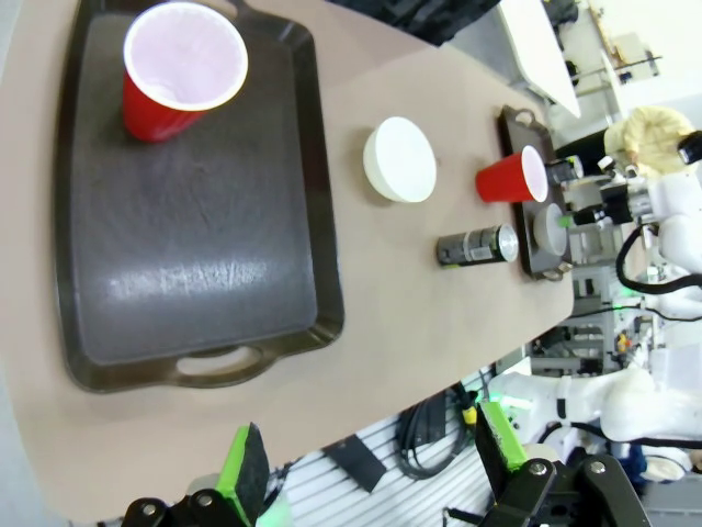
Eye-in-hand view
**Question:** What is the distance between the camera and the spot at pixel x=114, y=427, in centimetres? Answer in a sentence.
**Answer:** In camera coordinates, the spot at pixel x=114, y=427 has a depth of 29.6 centimetres.

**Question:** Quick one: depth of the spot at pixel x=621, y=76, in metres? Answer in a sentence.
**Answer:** Along the camera's viewing axis, the spot at pixel x=621, y=76 is 3.248 metres out.

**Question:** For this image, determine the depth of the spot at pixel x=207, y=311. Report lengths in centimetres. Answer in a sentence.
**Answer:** The range from the camera to the spot at pixel x=207, y=311 is 37.1 centimetres.

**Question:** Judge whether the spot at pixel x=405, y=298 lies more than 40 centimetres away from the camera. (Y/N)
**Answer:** Y.

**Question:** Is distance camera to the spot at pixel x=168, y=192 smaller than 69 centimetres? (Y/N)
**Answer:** Y.

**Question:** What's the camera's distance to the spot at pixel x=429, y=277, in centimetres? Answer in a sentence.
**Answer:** The spot at pixel x=429, y=277 is at a depth of 57.2 centimetres.

